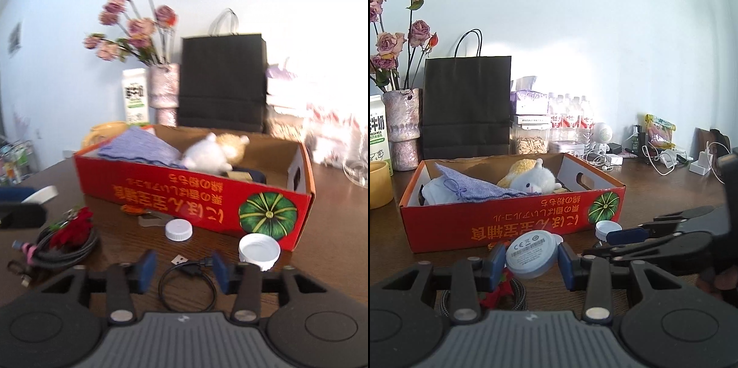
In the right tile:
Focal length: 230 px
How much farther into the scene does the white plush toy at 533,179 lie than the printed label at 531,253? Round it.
20 cm
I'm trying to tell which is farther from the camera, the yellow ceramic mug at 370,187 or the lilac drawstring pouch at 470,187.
the yellow ceramic mug
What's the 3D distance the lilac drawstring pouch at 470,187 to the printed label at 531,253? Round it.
17 cm
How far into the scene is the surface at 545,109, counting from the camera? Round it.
64 cm
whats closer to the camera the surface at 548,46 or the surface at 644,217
the surface at 644,217
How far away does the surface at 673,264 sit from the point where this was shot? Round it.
15 cm
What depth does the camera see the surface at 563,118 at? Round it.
76 cm
